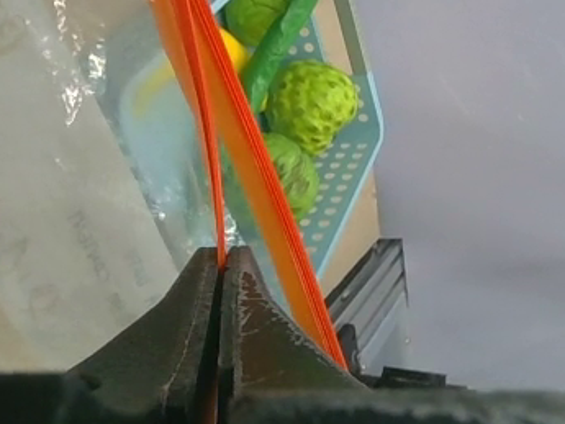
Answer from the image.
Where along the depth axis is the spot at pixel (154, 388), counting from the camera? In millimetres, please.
71
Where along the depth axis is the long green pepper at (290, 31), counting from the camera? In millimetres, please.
435
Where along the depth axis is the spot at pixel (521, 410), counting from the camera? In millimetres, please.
34
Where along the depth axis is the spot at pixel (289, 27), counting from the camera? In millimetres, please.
433
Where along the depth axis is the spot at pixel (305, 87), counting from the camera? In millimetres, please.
498
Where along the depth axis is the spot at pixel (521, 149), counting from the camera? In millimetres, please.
752
